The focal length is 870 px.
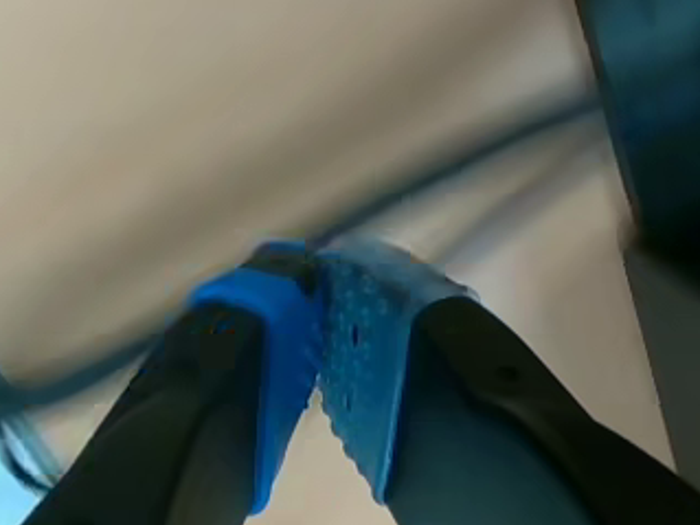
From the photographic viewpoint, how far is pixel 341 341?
12.7cm

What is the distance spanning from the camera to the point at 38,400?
0.275 m

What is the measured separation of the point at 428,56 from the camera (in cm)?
29.0

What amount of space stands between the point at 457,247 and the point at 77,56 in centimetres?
14.8

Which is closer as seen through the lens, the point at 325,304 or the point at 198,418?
the point at 198,418

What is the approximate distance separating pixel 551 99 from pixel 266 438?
0.732 feet

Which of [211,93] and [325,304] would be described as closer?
[325,304]

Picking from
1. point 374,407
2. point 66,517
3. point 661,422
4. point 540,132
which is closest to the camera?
point 66,517

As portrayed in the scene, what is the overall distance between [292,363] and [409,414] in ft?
0.067

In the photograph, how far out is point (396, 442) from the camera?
112 mm

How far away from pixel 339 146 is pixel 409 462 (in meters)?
0.195

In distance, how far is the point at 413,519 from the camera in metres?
0.109

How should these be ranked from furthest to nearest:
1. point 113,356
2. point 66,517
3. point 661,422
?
point 661,422, point 113,356, point 66,517

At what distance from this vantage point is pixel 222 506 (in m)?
0.095

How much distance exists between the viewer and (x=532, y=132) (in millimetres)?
306

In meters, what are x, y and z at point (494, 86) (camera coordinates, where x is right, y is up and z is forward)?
(0.048, 0.060, 0.300)

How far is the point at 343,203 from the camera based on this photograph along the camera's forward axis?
30.2 cm

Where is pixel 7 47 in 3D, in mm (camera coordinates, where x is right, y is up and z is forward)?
(-104, 66, 252)

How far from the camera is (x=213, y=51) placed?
270 mm

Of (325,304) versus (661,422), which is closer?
(325,304)

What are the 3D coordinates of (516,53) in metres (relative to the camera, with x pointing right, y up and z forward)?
(0.055, 0.070, 0.297)

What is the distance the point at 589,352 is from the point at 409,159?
11.5cm

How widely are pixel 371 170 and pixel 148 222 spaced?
0.258 ft
